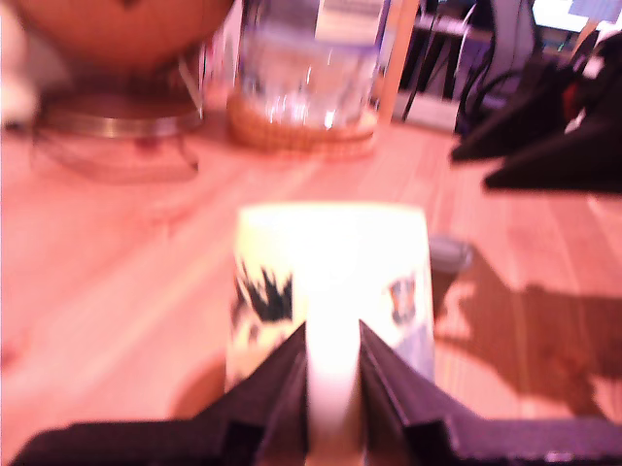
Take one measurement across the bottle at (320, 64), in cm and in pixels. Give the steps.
Physical span ≈ 14.8 cm
Opposite edges: (239, 64), (376, 64)
Span in the image = 376 - 239 = 137 px
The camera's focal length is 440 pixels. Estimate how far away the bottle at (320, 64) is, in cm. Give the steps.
Depth = focal length * physical span / span in the image = 440 * 14.8 / 137 = 47.5 cm
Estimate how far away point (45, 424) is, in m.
0.174
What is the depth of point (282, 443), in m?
0.089
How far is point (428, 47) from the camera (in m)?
2.860
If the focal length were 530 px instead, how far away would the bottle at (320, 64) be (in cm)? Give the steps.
Depth = focal length * physical span / span in the image = 530 * 14.8 / 137 = 57.3 cm
